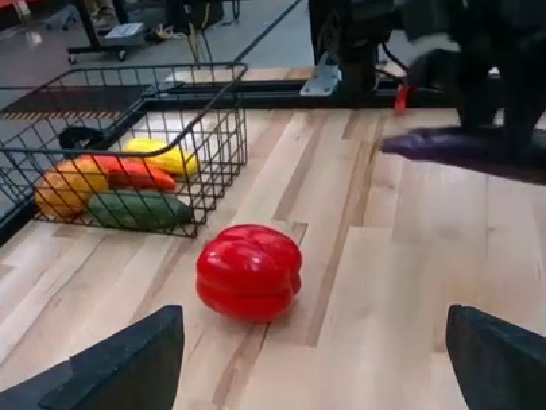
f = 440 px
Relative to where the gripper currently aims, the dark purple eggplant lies 6.1in right and 0.3in up.
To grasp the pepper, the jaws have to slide left.
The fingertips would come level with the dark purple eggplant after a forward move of 9.7in.
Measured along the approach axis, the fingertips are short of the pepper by 8.6in.
